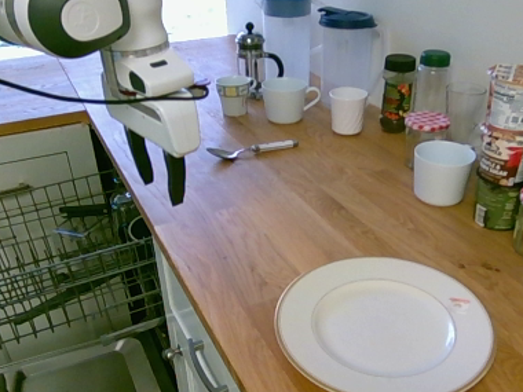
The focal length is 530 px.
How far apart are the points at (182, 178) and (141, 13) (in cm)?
21.6
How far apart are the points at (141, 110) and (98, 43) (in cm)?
13.1
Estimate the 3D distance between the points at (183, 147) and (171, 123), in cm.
3.6
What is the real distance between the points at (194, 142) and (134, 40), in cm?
13.6
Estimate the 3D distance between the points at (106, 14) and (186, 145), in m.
0.17
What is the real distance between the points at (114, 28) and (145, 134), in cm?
15.8
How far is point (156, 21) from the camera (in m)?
0.63
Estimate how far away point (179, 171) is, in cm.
72.2
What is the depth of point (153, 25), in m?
0.63
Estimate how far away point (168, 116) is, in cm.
63.3
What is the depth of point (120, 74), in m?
0.64
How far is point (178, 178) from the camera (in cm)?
72.7
